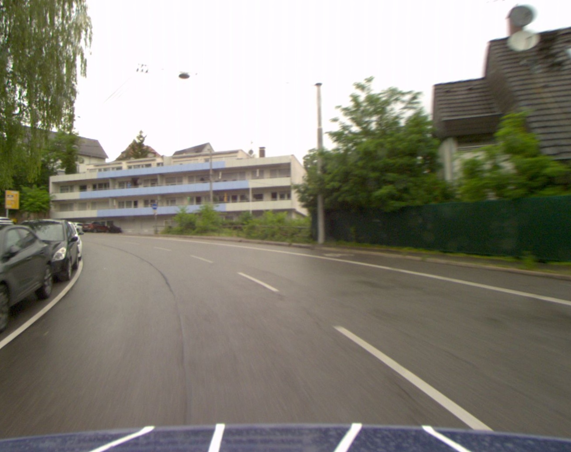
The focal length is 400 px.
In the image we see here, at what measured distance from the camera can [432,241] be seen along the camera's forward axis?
51.9 ft

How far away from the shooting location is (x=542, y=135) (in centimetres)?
1394

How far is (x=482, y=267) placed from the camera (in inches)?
473

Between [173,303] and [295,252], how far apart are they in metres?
11.0

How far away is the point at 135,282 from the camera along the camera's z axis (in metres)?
10.3

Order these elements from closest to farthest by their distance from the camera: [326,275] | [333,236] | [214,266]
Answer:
[326,275]
[214,266]
[333,236]

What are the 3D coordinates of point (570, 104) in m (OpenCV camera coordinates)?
(8.94, -3.92, 14.70)

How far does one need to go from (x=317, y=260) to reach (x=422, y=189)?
5489 mm

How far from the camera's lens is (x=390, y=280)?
10569 millimetres

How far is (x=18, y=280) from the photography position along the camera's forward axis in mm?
5839

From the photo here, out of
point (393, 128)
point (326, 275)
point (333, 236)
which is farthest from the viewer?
point (333, 236)

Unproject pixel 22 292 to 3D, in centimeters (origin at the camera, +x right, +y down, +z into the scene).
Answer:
(-425, 107, 588)

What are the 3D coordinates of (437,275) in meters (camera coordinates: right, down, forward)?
(3.82, 1.29, 11.43)

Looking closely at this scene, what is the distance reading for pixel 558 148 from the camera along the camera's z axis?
1340 centimetres

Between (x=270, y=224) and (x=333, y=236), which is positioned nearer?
(x=333, y=236)

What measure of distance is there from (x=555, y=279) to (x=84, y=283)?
11053mm

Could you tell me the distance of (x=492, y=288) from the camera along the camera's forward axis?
31.0ft

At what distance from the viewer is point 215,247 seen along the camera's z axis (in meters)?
21.5

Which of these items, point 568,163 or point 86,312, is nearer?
point 86,312

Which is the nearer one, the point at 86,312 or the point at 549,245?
the point at 86,312

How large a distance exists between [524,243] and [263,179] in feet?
128

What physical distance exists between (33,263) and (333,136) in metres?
12.9

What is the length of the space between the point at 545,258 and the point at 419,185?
6123mm
